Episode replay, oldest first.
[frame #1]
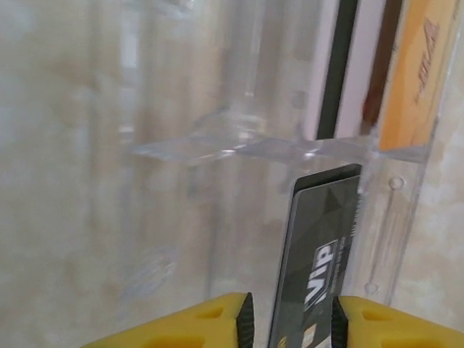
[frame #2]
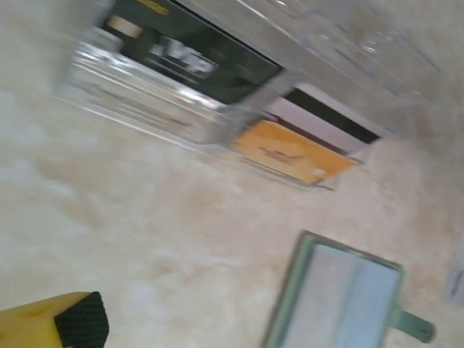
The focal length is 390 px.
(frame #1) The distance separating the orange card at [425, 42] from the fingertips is 114 mm.
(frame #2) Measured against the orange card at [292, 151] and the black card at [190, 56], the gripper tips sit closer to the black card.
